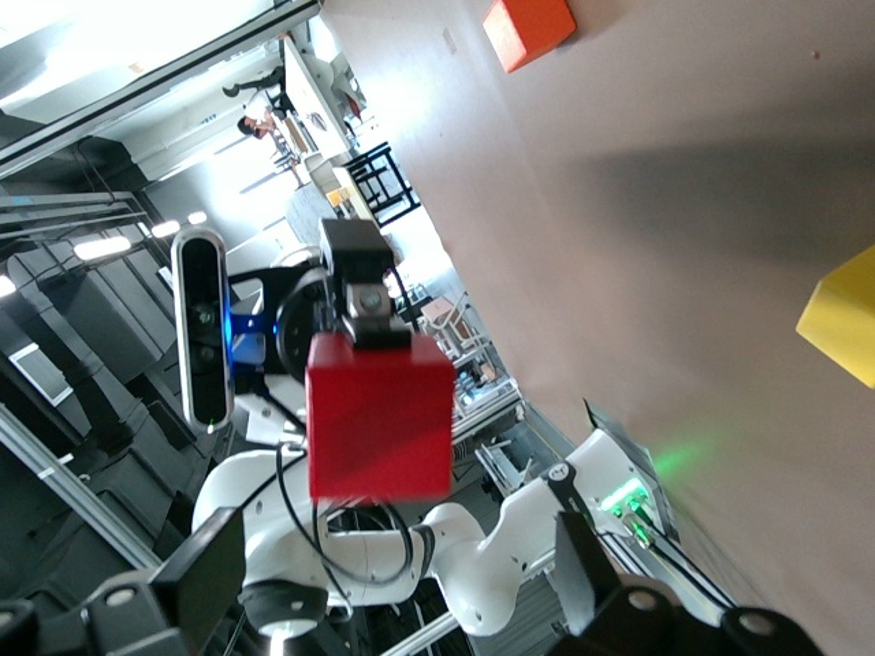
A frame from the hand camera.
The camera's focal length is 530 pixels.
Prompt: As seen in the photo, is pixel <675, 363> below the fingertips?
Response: No.

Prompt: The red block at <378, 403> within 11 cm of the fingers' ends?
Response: Yes.

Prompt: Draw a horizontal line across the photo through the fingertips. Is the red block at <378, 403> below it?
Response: No.

